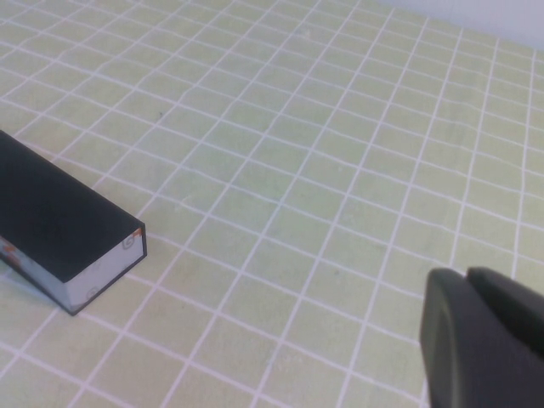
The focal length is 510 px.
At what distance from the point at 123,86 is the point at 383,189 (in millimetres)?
307

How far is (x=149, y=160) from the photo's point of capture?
1.604 ft

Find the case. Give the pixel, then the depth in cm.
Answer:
(59, 225), 37.0 cm

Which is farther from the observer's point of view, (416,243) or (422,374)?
(416,243)

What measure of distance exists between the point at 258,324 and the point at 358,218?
14.1cm

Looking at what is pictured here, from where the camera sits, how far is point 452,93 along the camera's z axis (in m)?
0.614

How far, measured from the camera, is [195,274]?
0.398 meters

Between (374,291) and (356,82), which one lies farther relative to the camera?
(356,82)

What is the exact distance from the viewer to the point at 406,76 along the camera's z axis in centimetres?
63.3

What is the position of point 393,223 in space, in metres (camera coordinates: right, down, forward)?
(0.108, 0.007, 0.455)

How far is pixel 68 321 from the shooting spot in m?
0.361

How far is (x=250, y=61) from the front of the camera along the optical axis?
2.068 ft

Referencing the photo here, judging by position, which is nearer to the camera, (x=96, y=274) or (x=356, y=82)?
(x=96, y=274)

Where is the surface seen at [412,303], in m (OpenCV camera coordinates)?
(0.109, 0.068, 0.397)

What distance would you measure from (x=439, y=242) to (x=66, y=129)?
36.9cm

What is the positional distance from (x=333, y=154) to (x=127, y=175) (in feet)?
0.654

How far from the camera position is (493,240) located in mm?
450

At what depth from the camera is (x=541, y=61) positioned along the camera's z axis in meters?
0.685
